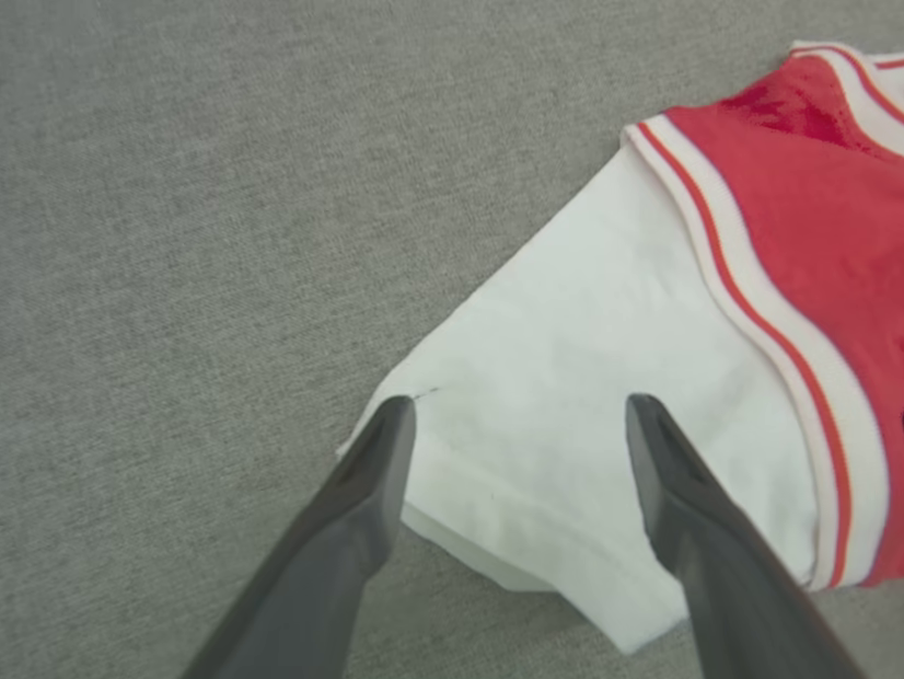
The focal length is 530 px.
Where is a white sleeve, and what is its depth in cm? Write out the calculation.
Position in the image: (589, 326)
Edge pixels: (429, 538), (751, 343)
Apparent size = √((751 - 429)² + (538 - 343)²) = 376 px
Real size ≈ 10.2 cm
Distance from the camera = focal length × real size / apparent size = 530 × 10.2 / 376 = 14.4 cm
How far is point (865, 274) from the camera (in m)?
0.16
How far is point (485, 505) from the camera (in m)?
0.14
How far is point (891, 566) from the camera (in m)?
0.14
